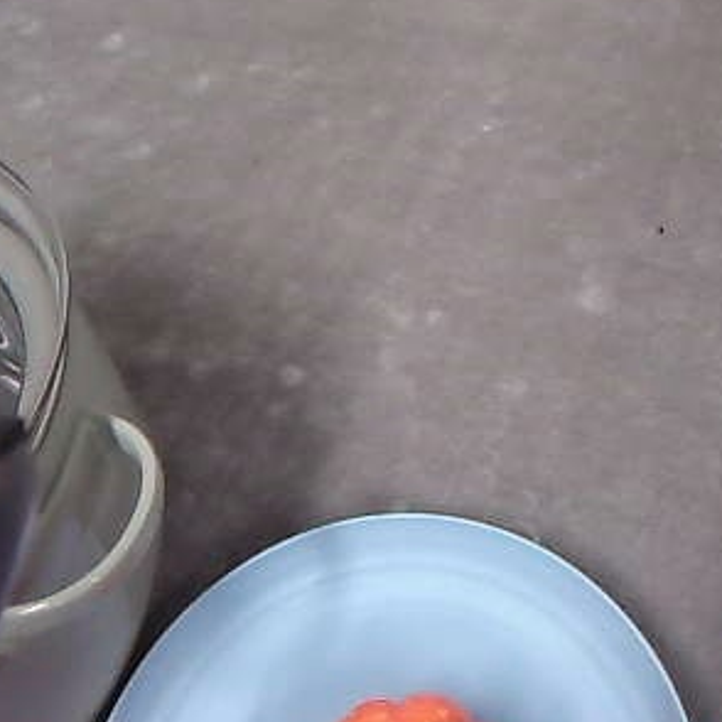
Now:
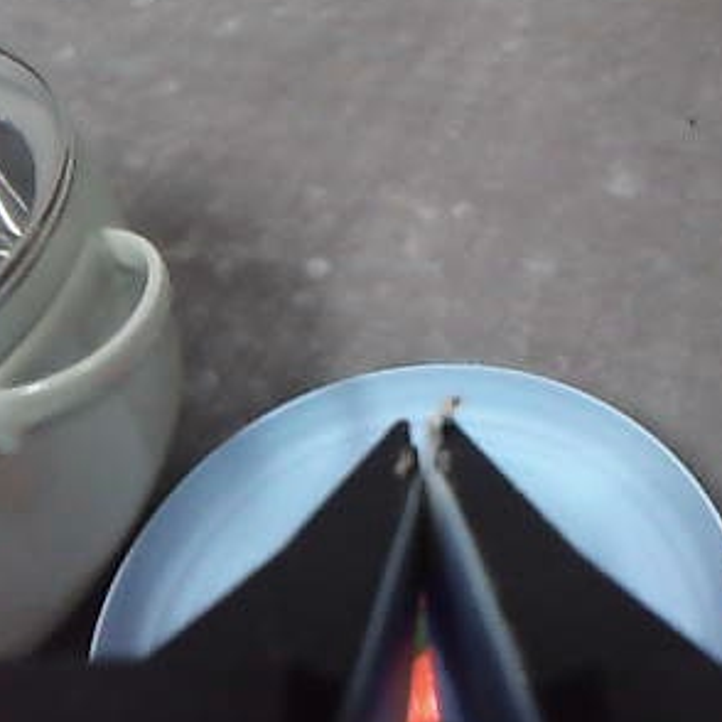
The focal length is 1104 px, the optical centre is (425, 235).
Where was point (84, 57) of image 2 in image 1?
[53, 109]
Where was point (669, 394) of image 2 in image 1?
[633, 539]
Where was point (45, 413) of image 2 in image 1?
[47, 626]
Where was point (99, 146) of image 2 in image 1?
[70, 217]
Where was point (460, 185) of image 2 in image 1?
[434, 288]
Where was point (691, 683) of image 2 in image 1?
on the gripper
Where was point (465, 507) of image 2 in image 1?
on the gripper
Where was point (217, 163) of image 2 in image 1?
[191, 246]
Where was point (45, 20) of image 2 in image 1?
[11, 61]
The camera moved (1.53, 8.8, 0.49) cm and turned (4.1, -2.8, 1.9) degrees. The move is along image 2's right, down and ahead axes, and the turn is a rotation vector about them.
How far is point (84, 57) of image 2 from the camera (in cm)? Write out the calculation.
Same point in image 1: (53, 109)
Lens distortion: small
Corrected for the turn = (53, 109) rotated by (-4.1, 2.8, -1.9) degrees = (111, 201)
Parallax in y = 201 − 57 = 144 px
Pixels from centre = 201 − 235 = -34 px
Depth = (focal length × move down − pixels from centre × move ahead) ÷ parallax = (1104 × 8.8 − (-34) × 0.49) ÷ 144 = (9715.2 − (-16.66)) ÷ 144 = 9731.86 ÷ 144 = 67.6 cm
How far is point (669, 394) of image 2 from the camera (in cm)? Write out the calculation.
Same point in image 1: (633, 539)
Lens distortion: small
Corrected for the turn = (633, 539) rotated by (-4.1, 2.8, -1.9) degrees = (707, 621)
Parallax in y = 621 − 394 = 227 px
Pixels from centre = 621 − 235 = 386 px
Depth = (focal length × move down − pixels from centre × move ahead) ÷ parallax = (1104 × 8.8 − 386 × 0.49) ÷ 227 = (9715.2 − 189.14) ÷ 227 = 9526.06 ÷ 227 = 42.0 cm
